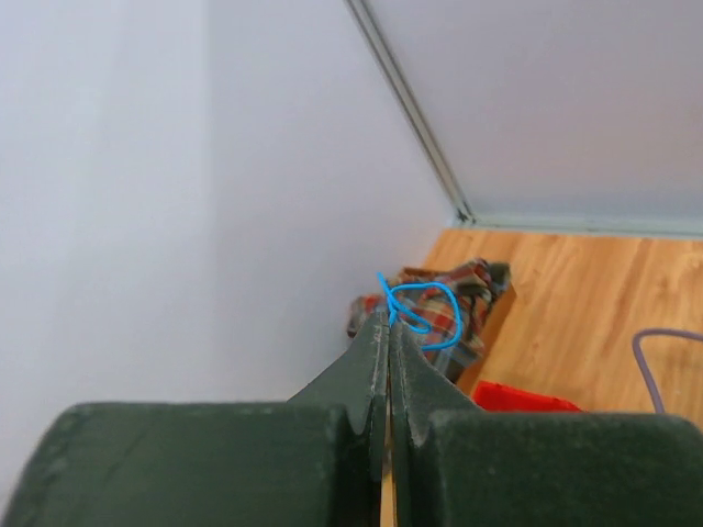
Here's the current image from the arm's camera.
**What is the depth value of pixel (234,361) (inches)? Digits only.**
30.8

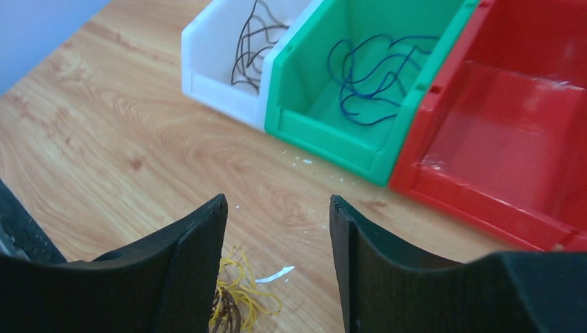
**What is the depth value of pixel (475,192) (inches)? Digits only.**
7.6

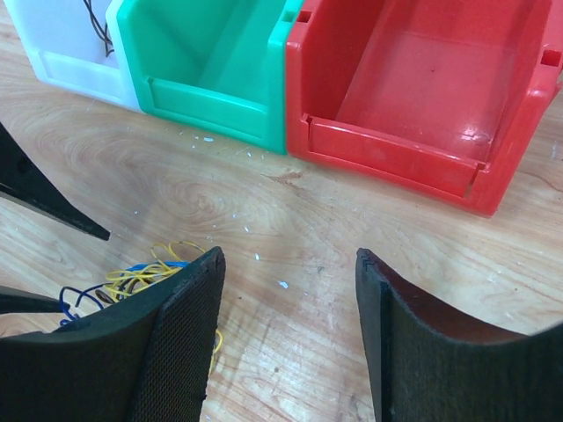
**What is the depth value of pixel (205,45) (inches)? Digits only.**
11.7

